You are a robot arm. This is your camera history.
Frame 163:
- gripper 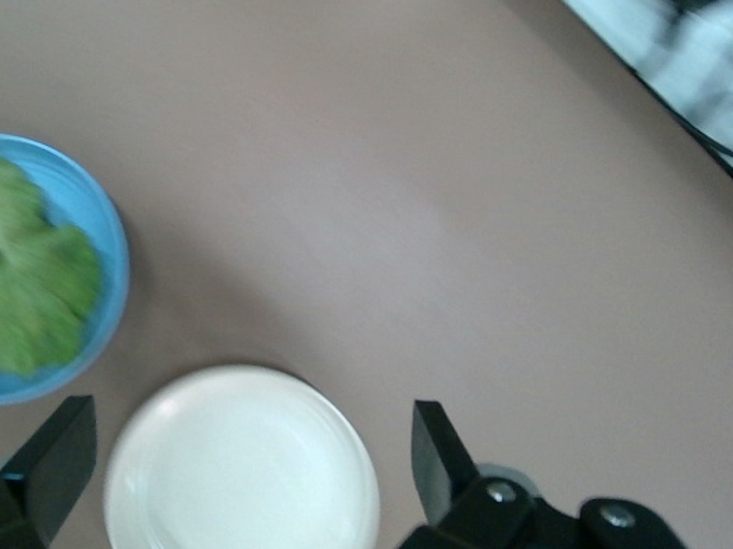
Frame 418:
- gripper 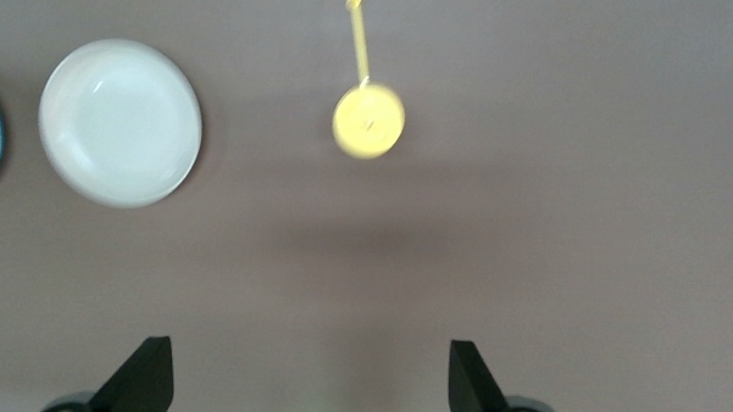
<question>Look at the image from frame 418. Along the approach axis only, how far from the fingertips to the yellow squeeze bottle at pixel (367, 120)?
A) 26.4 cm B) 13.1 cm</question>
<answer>A</answer>
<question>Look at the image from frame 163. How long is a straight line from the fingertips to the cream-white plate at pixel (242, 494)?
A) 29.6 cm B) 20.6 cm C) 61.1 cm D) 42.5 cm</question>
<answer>A</answer>
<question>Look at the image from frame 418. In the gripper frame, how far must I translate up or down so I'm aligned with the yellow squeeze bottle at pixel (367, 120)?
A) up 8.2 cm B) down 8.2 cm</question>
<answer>A</answer>
